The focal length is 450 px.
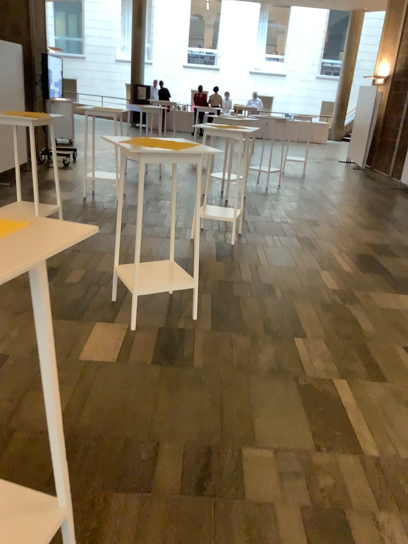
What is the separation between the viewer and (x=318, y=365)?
110 inches

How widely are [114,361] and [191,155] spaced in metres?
1.31

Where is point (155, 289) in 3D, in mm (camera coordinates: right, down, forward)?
(-321, 120, 2920)

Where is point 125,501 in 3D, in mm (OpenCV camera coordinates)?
(-312, 908, 1776)

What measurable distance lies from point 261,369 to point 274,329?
536 mm

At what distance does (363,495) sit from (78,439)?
1.27 m

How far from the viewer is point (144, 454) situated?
6.61 ft

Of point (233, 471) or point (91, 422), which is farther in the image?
point (91, 422)

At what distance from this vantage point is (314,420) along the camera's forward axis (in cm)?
232

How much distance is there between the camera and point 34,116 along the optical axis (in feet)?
13.4

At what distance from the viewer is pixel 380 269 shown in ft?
14.8

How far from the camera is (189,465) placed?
1.98 metres

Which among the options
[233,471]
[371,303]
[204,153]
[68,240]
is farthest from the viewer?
[371,303]

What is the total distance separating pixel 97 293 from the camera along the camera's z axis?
11.6ft

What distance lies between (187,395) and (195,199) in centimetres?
129

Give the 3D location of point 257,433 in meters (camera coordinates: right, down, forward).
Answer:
(0.25, 0.80, 2.21)

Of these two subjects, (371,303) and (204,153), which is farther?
(371,303)

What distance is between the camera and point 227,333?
3082 millimetres

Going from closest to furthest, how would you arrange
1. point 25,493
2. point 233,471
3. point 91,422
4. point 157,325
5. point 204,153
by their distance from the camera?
point 25,493 → point 233,471 → point 91,422 → point 204,153 → point 157,325

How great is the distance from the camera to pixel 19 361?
2.61m

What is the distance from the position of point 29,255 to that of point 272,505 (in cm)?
146

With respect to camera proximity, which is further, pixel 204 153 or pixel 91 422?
pixel 204 153

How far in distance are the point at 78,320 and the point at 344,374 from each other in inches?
70.0
